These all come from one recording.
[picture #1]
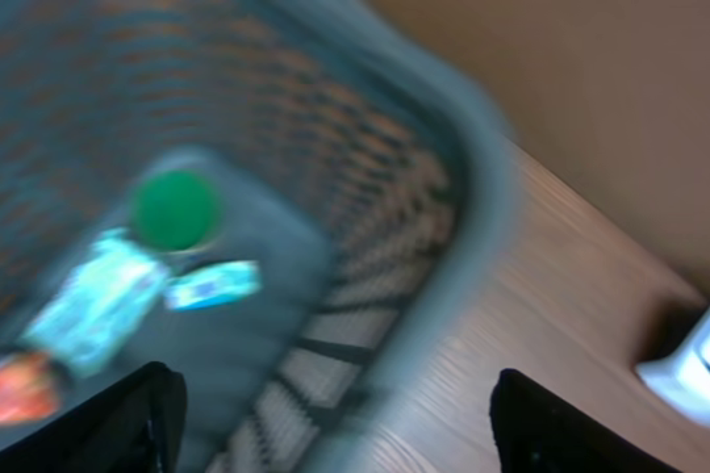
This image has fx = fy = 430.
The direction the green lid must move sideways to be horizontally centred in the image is right.
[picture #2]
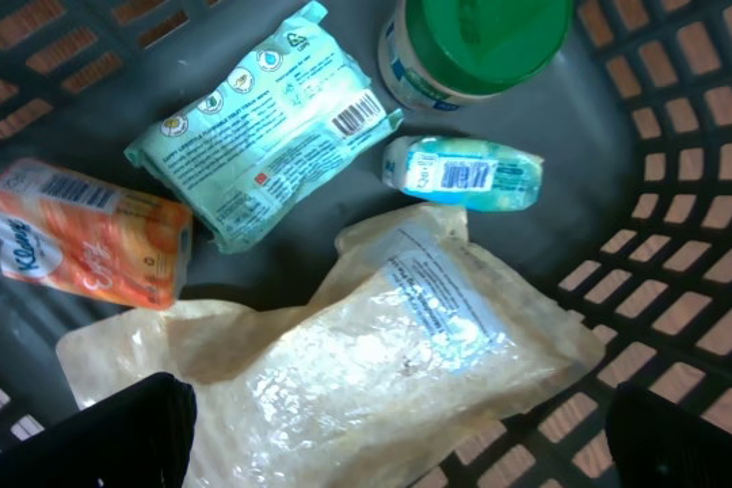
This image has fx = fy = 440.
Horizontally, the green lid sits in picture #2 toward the right.
